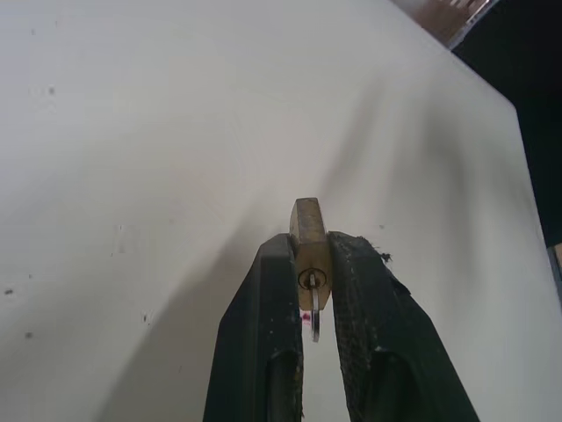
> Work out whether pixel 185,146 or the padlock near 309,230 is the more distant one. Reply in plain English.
pixel 185,146
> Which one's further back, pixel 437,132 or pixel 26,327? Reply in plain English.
Pixel 437,132 is farther.
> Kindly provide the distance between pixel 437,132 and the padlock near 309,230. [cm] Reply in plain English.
Looks like 27.8 cm.
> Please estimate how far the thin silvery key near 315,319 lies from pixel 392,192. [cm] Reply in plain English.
Around 14.9 cm.
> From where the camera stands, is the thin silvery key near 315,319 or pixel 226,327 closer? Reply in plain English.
It's pixel 226,327.
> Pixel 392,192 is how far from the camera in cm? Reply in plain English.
About 22.4 cm from the camera.
